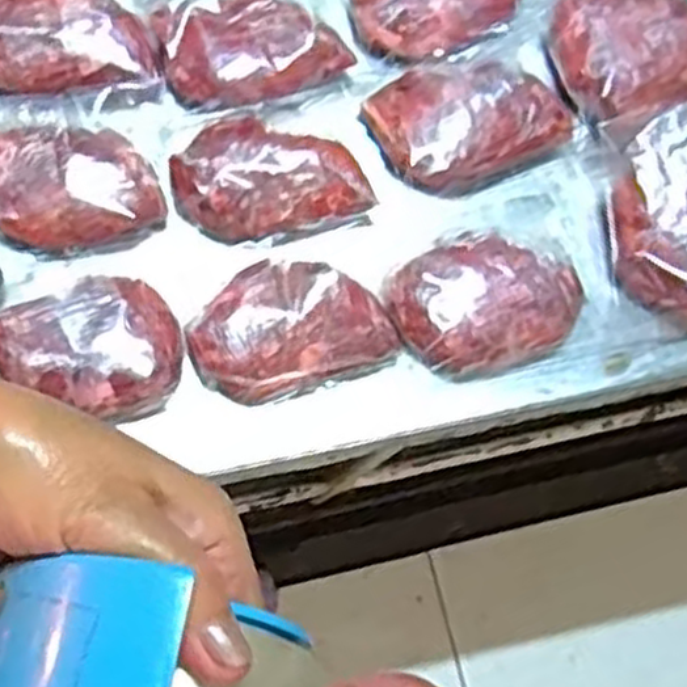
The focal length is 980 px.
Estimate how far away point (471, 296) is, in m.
0.66
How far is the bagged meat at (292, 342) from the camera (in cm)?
66.1
